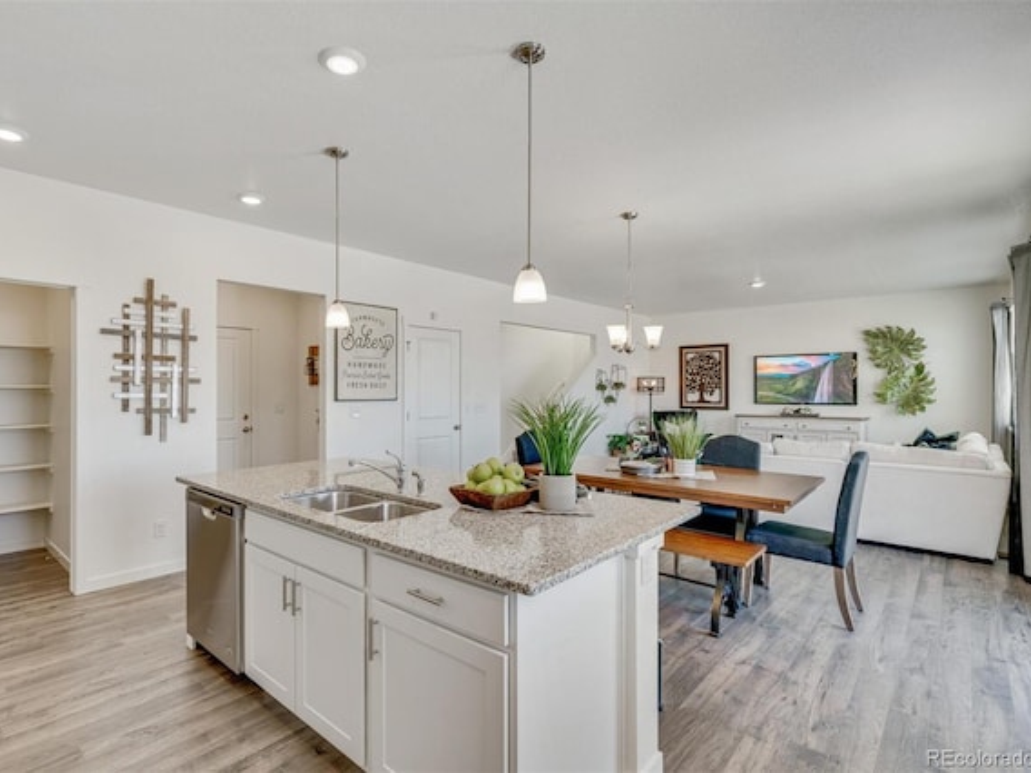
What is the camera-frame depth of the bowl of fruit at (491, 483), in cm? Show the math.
Opposite edges: (452, 486), (532, 499)
Actual size across the line of sight ≈ 31.2 cm
Size in the image = √((532 − 452)² + (499 − 486)²) = 81 px
Focal length ≈ 550 px
Distance = focal length × actual size / size in the image = 550 × 31.2 / 81 = 211.9 cm
